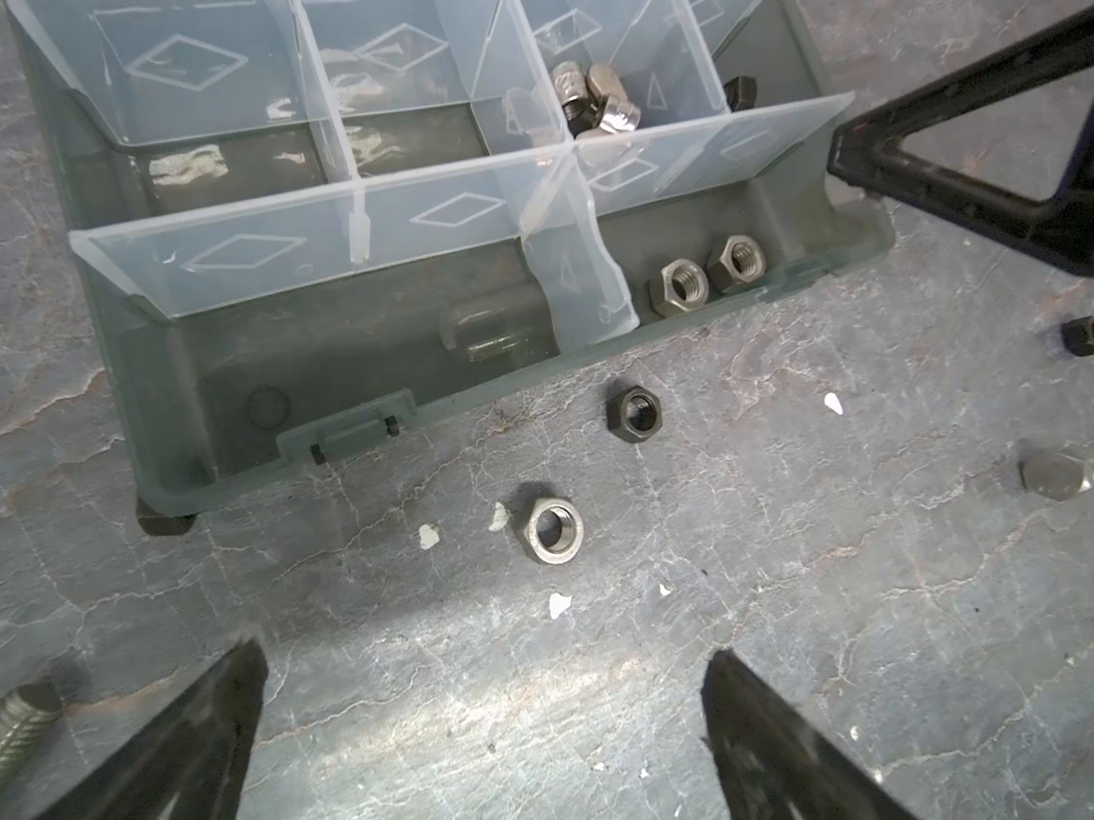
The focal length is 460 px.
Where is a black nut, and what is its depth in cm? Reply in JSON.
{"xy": [635, 407], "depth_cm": 20.8}
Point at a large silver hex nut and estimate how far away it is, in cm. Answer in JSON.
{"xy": [736, 267], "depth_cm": 23.2}
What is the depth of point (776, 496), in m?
0.223
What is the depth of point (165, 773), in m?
0.067
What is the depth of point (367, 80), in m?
0.179
